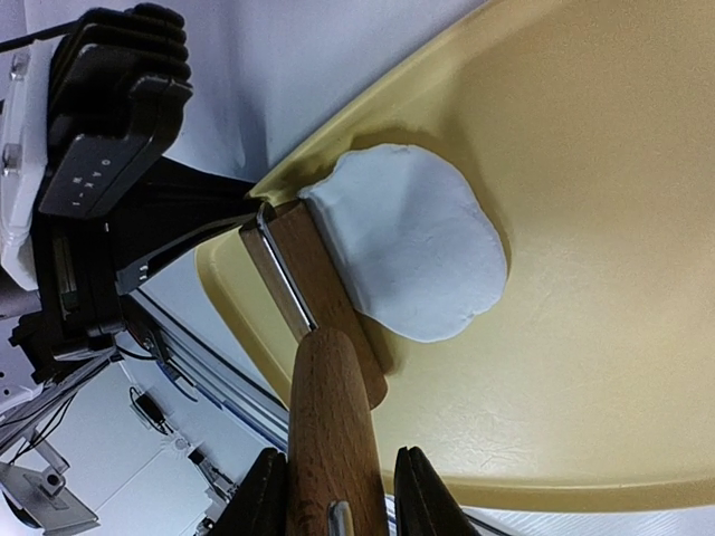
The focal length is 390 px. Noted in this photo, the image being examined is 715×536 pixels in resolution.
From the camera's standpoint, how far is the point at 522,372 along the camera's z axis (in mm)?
145

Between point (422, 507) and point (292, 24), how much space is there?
0.152 meters

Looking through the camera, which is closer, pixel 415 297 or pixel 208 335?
pixel 415 297

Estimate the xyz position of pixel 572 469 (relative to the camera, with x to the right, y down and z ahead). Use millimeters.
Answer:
(114, 103, 156)

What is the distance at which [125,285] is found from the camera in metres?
0.142

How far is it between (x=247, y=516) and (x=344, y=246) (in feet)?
0.360

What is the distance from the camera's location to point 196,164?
20.0cm

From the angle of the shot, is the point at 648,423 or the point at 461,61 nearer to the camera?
the point at 461,61

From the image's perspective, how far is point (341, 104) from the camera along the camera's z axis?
131mm

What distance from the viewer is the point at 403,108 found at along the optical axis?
0.116 meters

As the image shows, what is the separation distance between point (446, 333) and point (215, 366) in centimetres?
25.6

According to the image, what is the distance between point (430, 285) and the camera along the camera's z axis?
0.465 feet

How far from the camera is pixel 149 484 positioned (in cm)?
133.4

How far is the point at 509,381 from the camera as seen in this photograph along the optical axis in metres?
0.151

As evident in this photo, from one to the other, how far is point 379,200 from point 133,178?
8.4 cm

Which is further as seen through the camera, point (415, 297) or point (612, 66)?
point (415, 297)

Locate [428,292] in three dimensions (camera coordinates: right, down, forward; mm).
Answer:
(30, 9, 144)

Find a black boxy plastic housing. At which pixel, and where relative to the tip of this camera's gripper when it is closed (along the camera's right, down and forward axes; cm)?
(95, 168), offset (-5.0, -7.0, -3.3)
